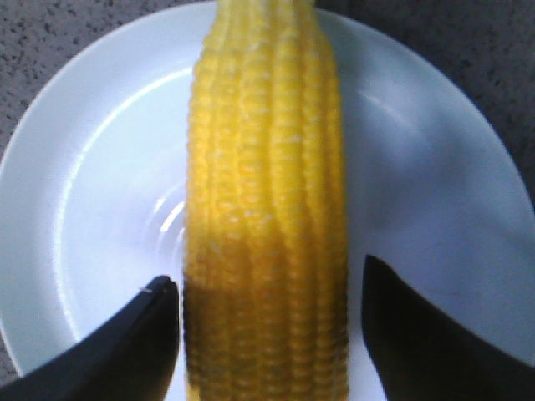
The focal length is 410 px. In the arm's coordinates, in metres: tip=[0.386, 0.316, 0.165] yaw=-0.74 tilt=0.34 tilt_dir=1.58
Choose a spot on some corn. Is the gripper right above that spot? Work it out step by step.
Corn: pixel (266, 252)
Where the gripper would land: (275, 303)
Offset right in the image ≈ 0.002 m
Offset up in the image ≈ 0.019 m
Image right, in the arm's axes = (cos(yaw), sin(yaw)) = (cos(-0.74), sin(-0.74)) = (0.738, -0.674)
Image up, in the arm's axes = (-sin(yaw), cos(yaw)) = (0.674, 0.738)
Move = offset right × image right + offset up × image up = 0.002 × (0.738, -0.674) + 0.019 × (0.674, 0.738) = (0.014, 0.013) m
Goal = tip + move = (0.386, 0.316) + (0.014, 0.013) = (0.400, 0.329) m
Length of the move = √(0.014² + 0.013²) = 0.019 m
Lined up (within 0.02 m)? 0.019 < 0.02, so yes
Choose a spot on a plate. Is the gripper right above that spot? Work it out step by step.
Plate: pixel (94, 167)
Where the gripper would land: (275, 303)
Offset right in the image ≈ -0.075 m
Offset up in the image ≈ 0.038 m
Image right, in the arm's axes = (cos(yaw), sin(yaw)) = (cos(-0.74), sin(-0.74)) = (0.738, -0.674)
Image up, in the arm's axes = (-sin(yaw), cos(yaw)) = (0.674, 0.738)
Move = offset right × image right + offset up × image up = -0.075 × (0.738, -0.674) + 0.038 × (0.674, 0.738) = (-0.030, 0.079) m
Goal = tip + move = (0.386, 0.316) + (-0.030, 0.079) = (0.356, 0.395) m
Length of the move = √((-0.030)² + 0.079²) = 0.085 m
Lined up (within 0.02 m)? 0.085 ≥ 0.02, so no
